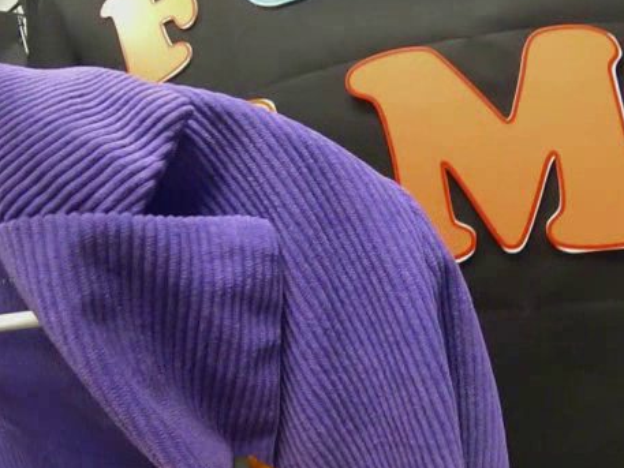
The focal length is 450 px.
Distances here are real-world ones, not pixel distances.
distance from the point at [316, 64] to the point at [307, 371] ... 57 centimeters
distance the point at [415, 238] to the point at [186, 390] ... 9 centimeters
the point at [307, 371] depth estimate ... 14 centimeters
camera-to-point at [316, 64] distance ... 60 centimeters
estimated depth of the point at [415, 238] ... 14 centimeters
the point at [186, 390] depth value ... 12 centimeters
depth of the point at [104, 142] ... 12 centimeters
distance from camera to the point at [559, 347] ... 53 centimeters
